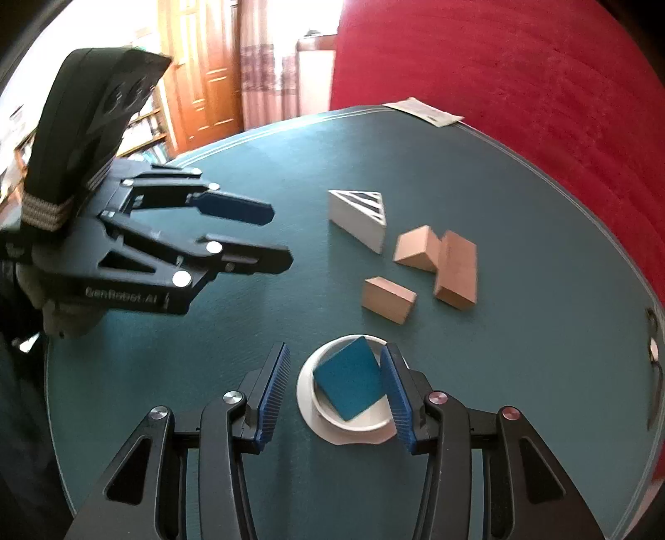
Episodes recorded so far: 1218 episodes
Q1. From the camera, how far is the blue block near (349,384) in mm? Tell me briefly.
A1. Its depth is about 113 mm.

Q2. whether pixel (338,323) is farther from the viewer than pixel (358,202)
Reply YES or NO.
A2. NO.

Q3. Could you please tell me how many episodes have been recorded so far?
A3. So far, 1218 episodes have been recorded.

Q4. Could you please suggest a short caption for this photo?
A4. Two grippers and blocks on a table

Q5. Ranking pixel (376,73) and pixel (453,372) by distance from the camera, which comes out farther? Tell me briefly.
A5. pixel (376,73)

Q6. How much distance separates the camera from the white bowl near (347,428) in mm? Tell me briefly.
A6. Somewhere near 105 mm.

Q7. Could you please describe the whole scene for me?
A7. A dark green table with a curved edge holds a few small wooden-looking blocks, a white block with dark stripes, and a white dish with a blue block in it. Black gripper fingers reach in from the bottom, and another black gripper extends from the left. Behind the table are a red surface, a wooden door, a curtain and some shelves.

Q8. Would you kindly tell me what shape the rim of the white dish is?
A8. The rim of the white dish is round.

